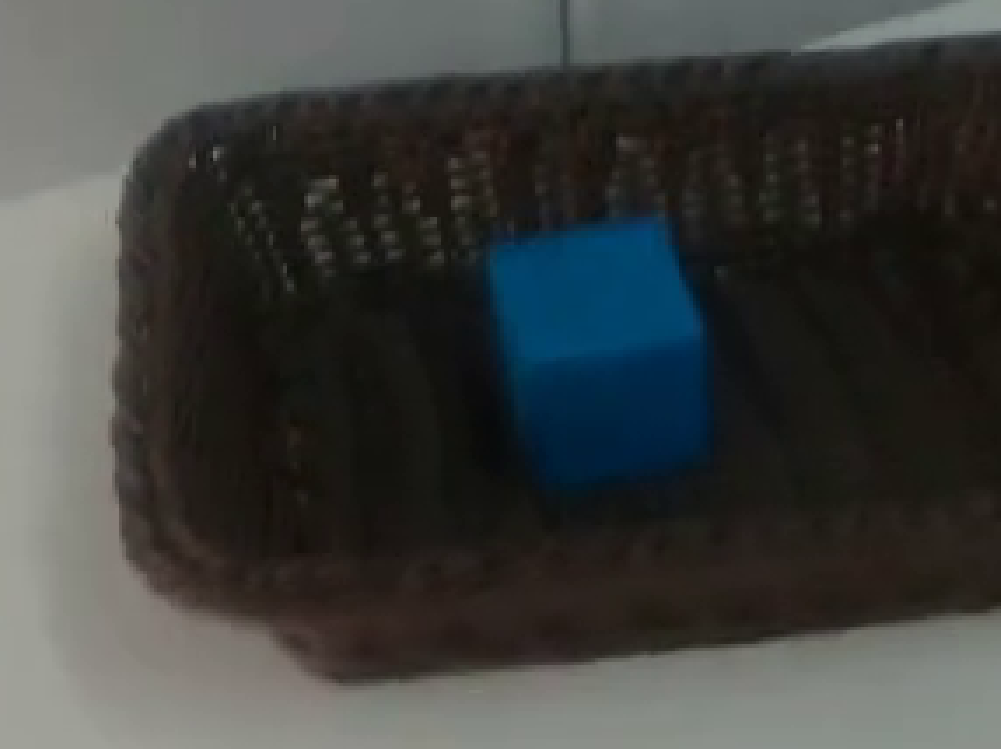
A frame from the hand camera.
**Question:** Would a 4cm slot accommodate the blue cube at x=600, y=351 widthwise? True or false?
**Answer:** false

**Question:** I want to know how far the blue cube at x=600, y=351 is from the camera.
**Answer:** 55.3cm

